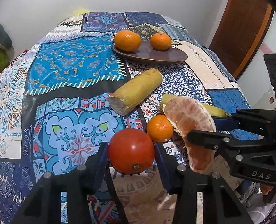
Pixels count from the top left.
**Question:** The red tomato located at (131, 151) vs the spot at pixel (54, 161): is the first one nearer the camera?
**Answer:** yes

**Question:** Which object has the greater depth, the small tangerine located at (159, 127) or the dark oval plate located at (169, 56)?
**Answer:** dark oval plate

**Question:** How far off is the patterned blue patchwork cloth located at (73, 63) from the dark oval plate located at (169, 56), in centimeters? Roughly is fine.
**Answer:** 24

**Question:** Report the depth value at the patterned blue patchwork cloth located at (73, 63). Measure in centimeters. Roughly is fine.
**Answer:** 22

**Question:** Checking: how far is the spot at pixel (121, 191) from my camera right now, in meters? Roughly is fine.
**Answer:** 0.10

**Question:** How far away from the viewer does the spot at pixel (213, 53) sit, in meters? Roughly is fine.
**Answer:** 0.40

